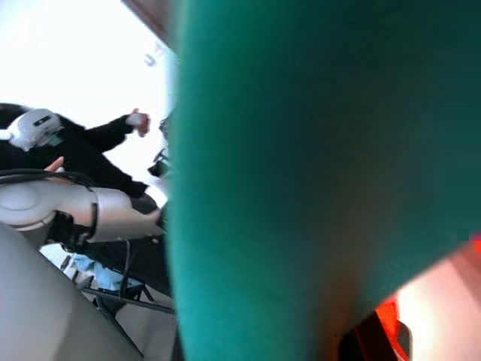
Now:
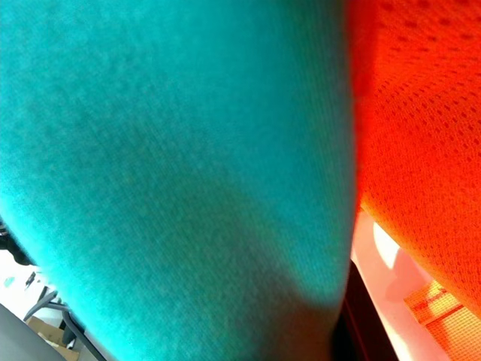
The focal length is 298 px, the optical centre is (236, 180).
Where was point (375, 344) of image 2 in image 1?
on the gripper
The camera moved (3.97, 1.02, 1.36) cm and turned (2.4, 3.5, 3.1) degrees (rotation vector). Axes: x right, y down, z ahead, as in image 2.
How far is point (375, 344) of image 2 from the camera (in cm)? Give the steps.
Same point in image 1: it moves with the camera, so can't triangulate
Depth by eye ≈ 6.2 cm
